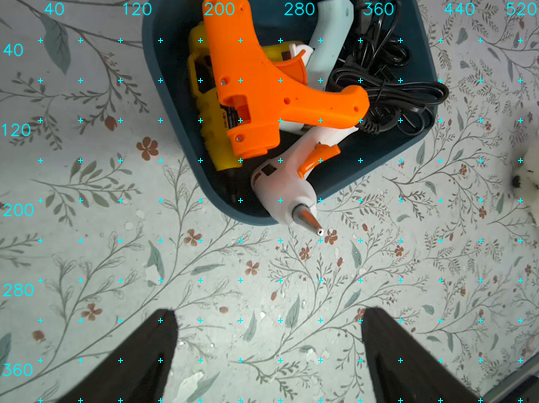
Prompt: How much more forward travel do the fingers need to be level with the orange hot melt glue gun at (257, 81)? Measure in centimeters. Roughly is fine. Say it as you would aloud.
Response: ten centimetres

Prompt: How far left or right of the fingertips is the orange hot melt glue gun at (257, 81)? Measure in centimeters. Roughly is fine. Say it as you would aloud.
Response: left one centimetre

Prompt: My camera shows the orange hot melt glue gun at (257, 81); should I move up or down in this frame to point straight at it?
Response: up

